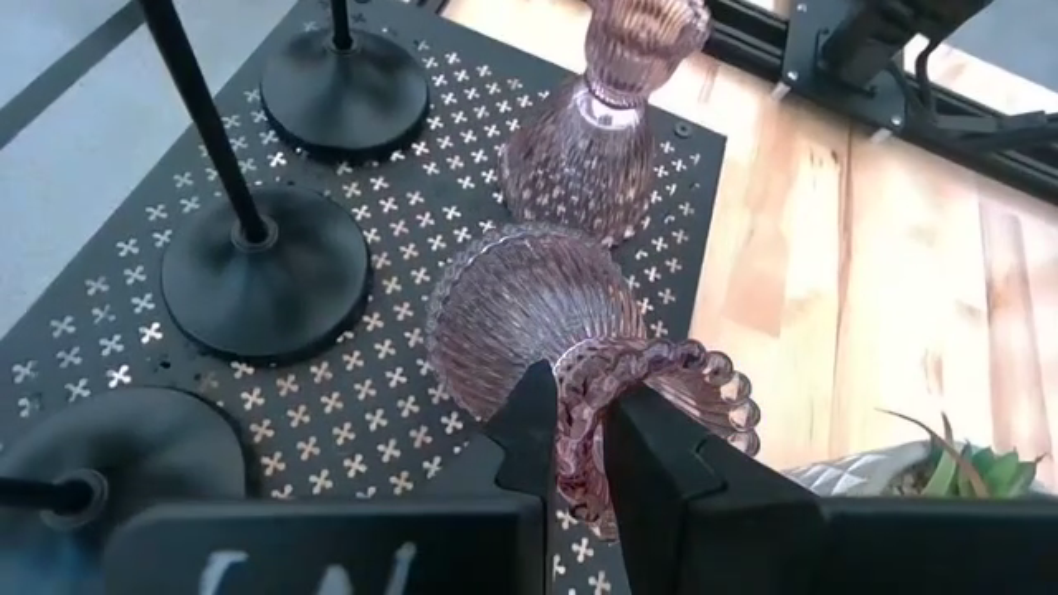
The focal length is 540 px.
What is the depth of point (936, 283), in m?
0.449
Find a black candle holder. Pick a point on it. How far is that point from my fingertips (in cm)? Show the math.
Where the fingertips would meet: pixel (583, 395), depth ~ 11.0 cm
Black candle holder: pixel (343, 81), depth ~ 21.1 cm
Forward = object depth - fingertip depth = 21.1 - 11.0 = 10.1 cm
Right of the fingertips ~ -8.6 cm
Down from the fingertips ~ -10.6 cm
Distance = sqrt(forward**2 + right**2 + down**2) = sqrt(10.1**2 + (-8.6)**2 + (-10.6)**2) = 17.0 cm
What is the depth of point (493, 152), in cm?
23.6
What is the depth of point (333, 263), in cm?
18.7
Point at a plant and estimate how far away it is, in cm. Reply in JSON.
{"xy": [976, 471], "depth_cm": 21.5}
